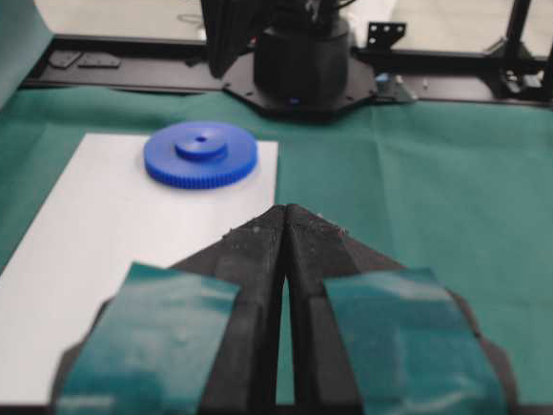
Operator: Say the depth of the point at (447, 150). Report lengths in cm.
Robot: roughly 69.3 centimetres
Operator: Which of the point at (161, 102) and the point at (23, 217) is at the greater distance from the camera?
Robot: the point at (161, 102)
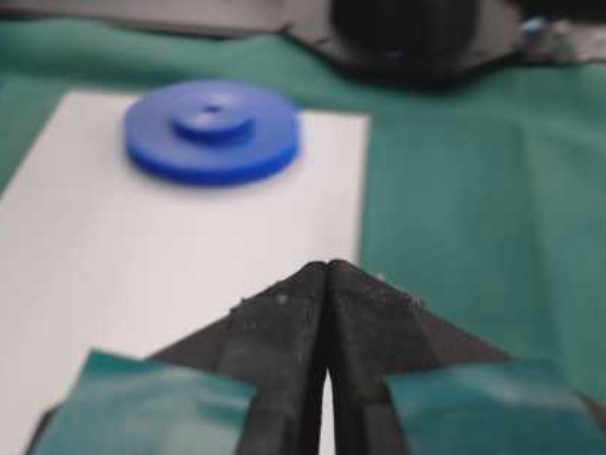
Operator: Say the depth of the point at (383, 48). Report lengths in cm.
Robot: roughly 74.6 centimetres
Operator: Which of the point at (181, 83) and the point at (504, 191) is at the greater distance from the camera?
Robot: the point at (181, 83)
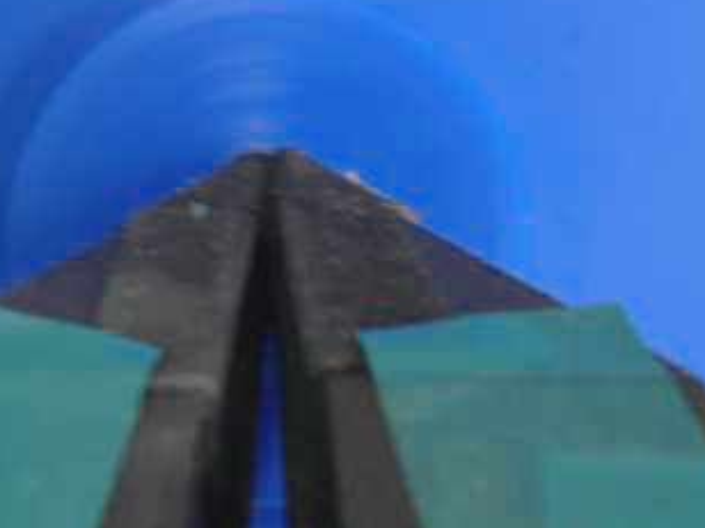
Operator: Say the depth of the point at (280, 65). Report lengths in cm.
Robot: roughly 15.9 centimetres
